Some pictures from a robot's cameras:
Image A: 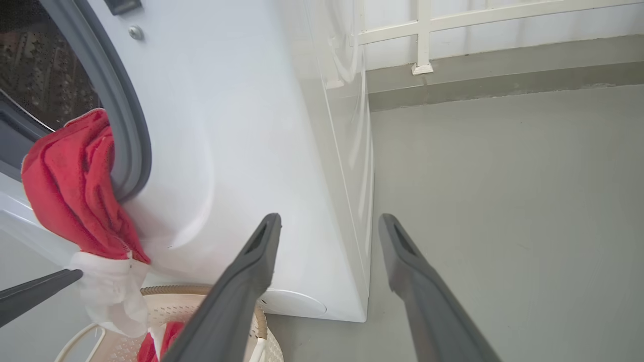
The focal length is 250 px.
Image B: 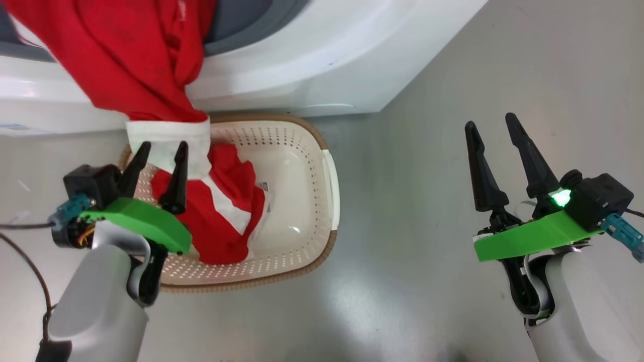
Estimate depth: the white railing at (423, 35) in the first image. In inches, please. 35.1
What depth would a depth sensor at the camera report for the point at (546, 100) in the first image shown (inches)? 30.7
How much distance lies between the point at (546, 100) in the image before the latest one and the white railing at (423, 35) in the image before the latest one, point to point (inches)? 18.8
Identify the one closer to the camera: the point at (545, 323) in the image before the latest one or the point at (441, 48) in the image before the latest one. point at (545, 323) in the image before the latest one
